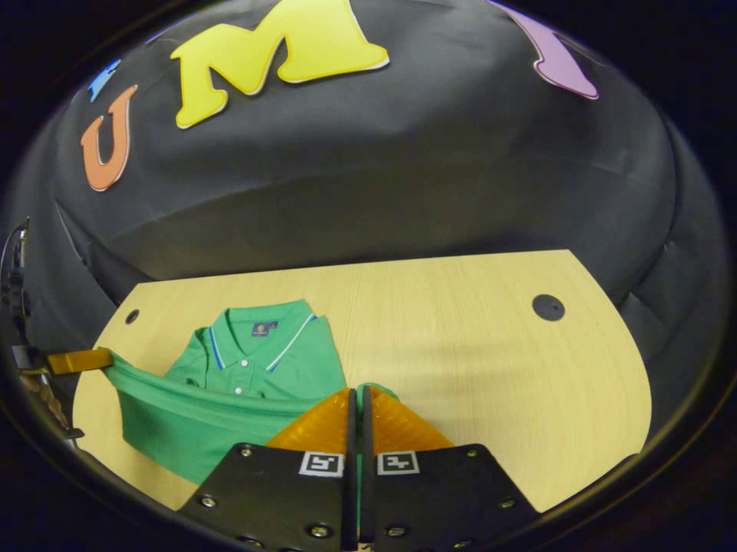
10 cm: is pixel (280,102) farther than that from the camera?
Yes.
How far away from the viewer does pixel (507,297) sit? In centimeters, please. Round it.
33 cm.
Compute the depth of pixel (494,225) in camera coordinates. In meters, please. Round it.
0.38 m.
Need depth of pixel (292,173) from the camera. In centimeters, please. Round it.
33 cm.
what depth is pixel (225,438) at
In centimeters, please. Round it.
18 cm.
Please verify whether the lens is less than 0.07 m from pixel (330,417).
No.
